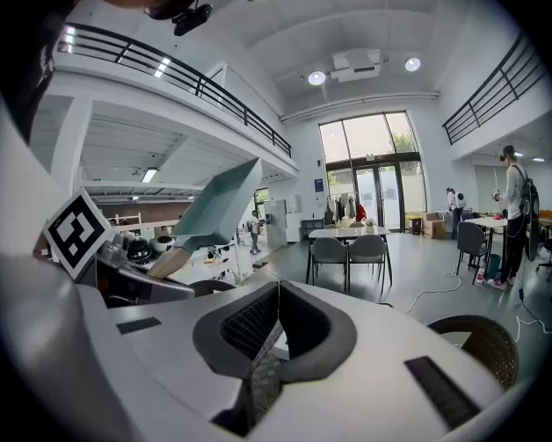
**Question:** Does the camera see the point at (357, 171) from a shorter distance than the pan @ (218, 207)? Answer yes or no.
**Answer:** no

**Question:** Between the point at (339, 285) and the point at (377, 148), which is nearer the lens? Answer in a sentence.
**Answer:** The point at (339, 285) is closer.

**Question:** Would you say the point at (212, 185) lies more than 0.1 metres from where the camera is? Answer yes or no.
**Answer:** yes

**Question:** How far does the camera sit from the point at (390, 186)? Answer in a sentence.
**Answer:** It's 3.68 metres away.

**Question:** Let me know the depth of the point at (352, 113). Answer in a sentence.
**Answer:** I'd say 3.77 metres.

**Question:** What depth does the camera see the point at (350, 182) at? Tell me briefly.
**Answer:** About 4.29 metres from the camera.

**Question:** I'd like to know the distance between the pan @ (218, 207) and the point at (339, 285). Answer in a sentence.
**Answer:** The distance is about 2.04 metres.

